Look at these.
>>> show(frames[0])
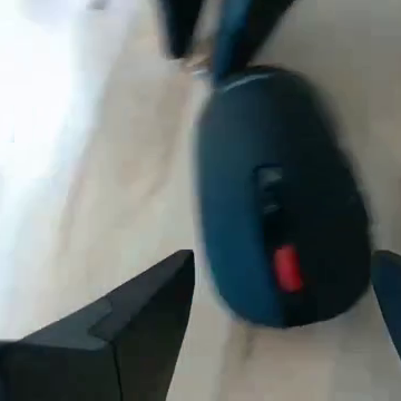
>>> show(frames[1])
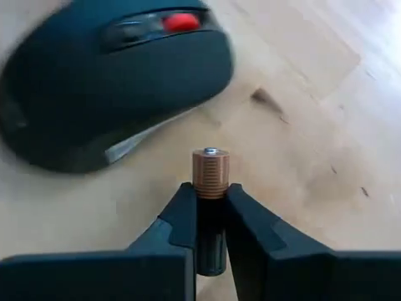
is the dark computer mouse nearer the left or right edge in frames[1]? Left
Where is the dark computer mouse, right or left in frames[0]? Right
